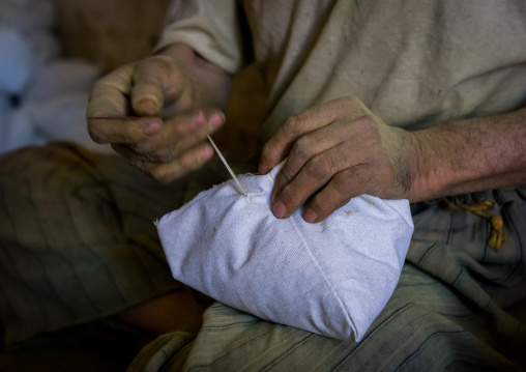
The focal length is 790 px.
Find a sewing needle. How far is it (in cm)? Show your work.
Location: (227, 166)
Edges: (207, 136), (245, 195)
Apparent size = sqrt((245 - 207)^2 + (195 - 136)^2) = 70 px
Physical size ≈ 5.7 cm
Distance = focal length * physical size / apparent size = 790 * 5.7 / 70 = 64.3 cm
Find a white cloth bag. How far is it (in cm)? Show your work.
Location: (290, 257)
Edges: (159, 234), (400, 272)
Apparent size = sqrt((400 - 159)^2 + (272 - 234)^2) = 244 px
Physical size ≈ 19.0 cm
Distance = focal length * physical size / apparent size = 790 * 19.0 / 244 = 61.5 cm
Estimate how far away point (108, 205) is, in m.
0.90
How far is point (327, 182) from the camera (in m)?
0.62
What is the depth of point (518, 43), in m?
0.69
